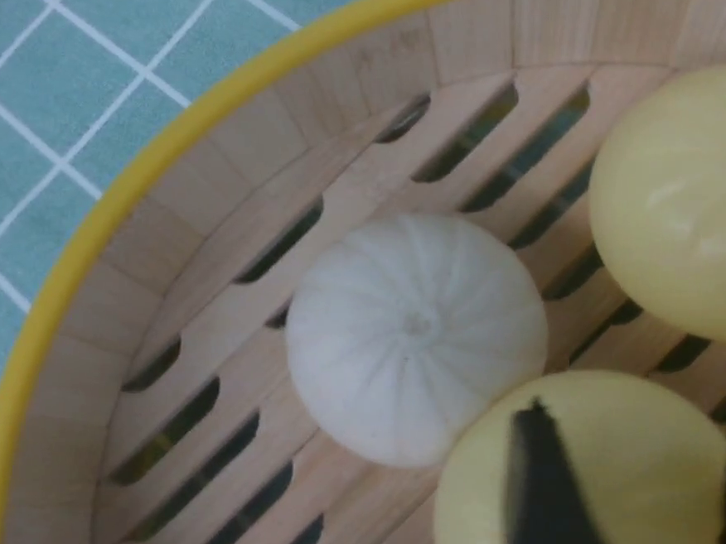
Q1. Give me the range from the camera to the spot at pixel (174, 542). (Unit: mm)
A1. Close to 173 mm.

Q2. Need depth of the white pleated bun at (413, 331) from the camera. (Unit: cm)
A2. The camera is 14.1 cm from the white pleated bun at (413, 331).

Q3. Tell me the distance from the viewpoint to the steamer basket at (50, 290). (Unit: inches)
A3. About 6.0 in from the camera.

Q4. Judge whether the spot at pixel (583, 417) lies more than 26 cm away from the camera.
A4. no

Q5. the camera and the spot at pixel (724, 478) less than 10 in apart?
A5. yes

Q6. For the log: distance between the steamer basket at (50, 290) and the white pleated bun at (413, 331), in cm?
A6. 7.4 cm or so.

